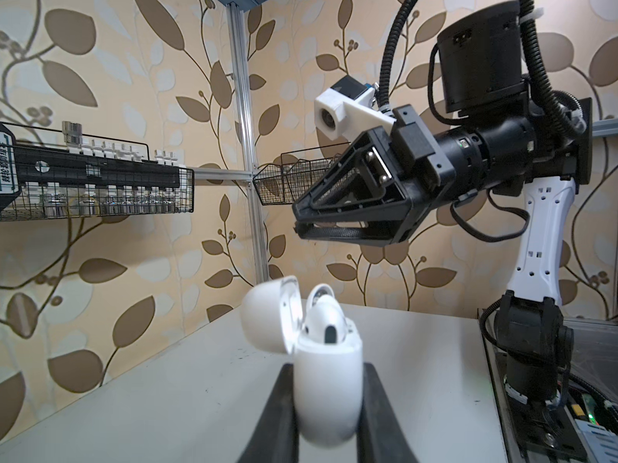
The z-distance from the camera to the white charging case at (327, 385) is 6.5 centimeters.
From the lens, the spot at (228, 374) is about 53.4 centimeters away.
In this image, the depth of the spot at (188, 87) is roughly 77.6 centimeters.
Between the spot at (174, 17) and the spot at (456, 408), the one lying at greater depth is the spot at (174, 17).
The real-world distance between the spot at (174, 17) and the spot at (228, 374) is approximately 87.2 centimeters.
